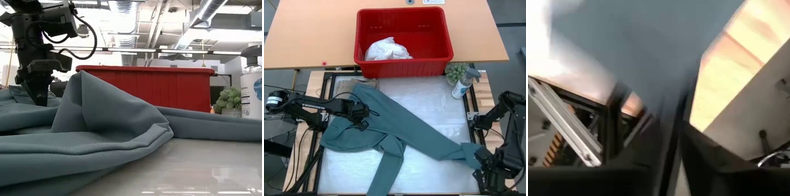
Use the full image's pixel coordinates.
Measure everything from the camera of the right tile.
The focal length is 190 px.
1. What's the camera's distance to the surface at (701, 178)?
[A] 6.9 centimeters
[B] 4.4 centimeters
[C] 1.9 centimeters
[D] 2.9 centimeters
A
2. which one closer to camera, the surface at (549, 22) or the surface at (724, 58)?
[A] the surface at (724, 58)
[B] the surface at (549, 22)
B
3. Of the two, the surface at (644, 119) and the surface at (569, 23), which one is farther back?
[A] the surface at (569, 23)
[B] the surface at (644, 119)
B
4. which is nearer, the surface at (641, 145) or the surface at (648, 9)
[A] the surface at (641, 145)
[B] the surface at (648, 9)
A
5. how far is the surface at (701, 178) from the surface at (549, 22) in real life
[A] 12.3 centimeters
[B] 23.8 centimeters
B
